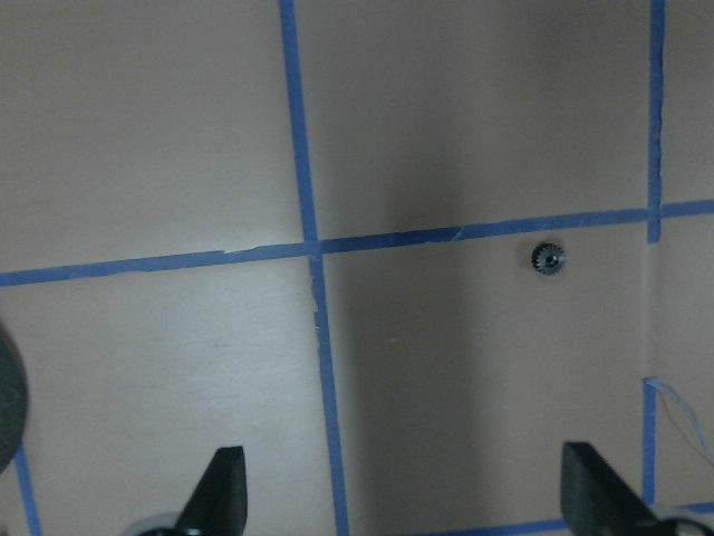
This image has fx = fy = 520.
**Question:** What's the depth to the spot at <599, 168>?
[a] 16.1 cm
[b] 35.1 cm
**Answer:** b

**Question:** Along the viewing direction, how far away is the spot at <523, 24>?
[a] 12.8 cm
[b] 33.4 cm
[c] 20.7 cm
[d] 7.9 cm
**Answer:** b

**Question:** How far away does the spot at <95, 28> sit from the point where this was shot?
[a] 50.2 cm
[b] 22.3 cm
[c] 75.3 cm
[d] 33.5 cm
**Answer:** d

**Question:** From where this photo was taken, how far away is the spot at <113, 331>?
[a] 54.0 cm
[b] 36.8 cm
[c] 116.1 cm
[d] 79.2 cm
**Answer:** b

**Question:** Tell me how far into the scene the spot at <155, 348> sits, measured from the camera.
[a] 37.0 cm
[b] 25.2 cm
[c] 17.1 cm
**Answer:** a

